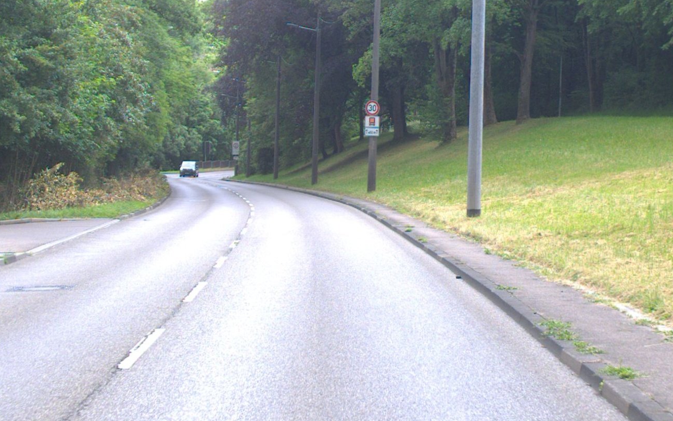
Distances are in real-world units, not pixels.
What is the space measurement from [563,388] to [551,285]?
8372 mm

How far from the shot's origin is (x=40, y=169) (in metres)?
55.0

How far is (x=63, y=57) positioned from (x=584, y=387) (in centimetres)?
3526

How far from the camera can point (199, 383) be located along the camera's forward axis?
1242 cm

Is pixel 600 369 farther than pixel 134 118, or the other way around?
pixel 134 118

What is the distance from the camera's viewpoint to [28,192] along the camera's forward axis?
54335 millimetres

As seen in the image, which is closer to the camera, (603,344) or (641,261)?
(603,344)

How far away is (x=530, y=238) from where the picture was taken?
1162 inches

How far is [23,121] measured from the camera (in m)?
45.8

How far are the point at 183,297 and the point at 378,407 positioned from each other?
8756 mm

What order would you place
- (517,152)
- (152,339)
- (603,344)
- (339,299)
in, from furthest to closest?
(517,152), (339,299), (152,339), (603,344)

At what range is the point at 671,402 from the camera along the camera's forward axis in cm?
1079

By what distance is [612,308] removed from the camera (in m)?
17.3

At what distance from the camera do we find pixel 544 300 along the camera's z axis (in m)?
18.0

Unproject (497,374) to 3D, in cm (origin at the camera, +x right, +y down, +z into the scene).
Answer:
(117, 118, 1292)

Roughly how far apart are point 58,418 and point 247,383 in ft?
7.32

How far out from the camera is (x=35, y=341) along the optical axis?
15.1 m

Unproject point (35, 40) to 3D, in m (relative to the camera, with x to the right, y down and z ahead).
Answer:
(-7.96, -4.45, 47.31)

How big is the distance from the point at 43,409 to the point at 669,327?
6.39 meters

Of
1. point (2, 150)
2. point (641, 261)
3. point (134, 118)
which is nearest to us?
point (641, 261)

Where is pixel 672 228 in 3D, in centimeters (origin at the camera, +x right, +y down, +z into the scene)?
(529, 28, 2795)

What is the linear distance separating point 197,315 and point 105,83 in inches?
1323

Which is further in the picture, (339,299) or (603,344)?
(339,299)
